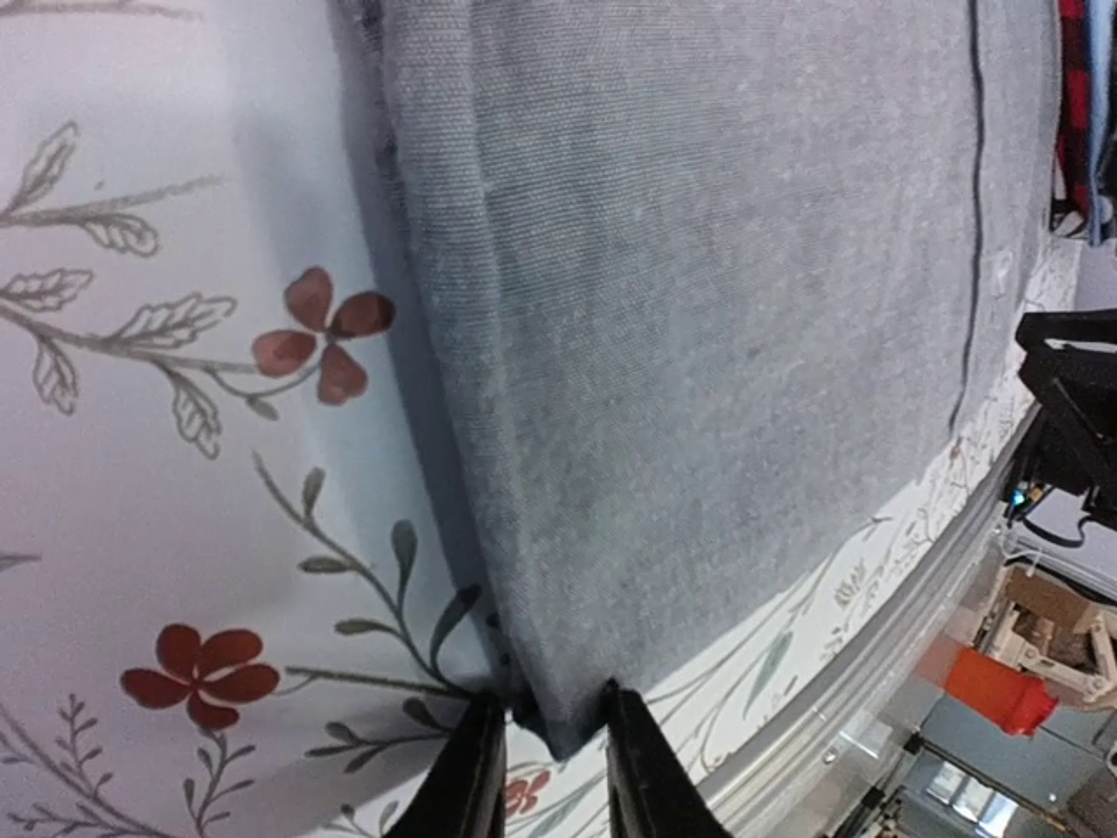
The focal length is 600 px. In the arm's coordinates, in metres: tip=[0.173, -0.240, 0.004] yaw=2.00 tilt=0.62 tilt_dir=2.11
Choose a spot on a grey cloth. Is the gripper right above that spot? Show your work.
Grey cloth: at (719, 278)
Where the gripper would land: (555, 712)
Error right in the picture ≈ 0.029 m
Error up in the picture ≈ 0.070 m
Picture right, in the arm's axes = (cos(yaw), sin(yaw)) = (cos(2.00), sin(2.00)) = (-0.416, 0.909)
Picture up, in the arm's axes = (-sin(yaw), cos(yaw)) = (-0.909, -0.416)
Move = error right × picture right + error up × picture up = 0.029 × (-0.416, 0.909) + 0.070 × (-0.909, -0.416) = (-0.076, -0.003) m
Goal = tip + move = (0.173, -0.240) + (-0.076, -0.003) = (0.097, -0.243) m
Length of the move = √((-0.076)² + (-0.003)²) = 0.076 m
Lined up (within 0.02 m)? 0.076 ≥ 0.02, so no
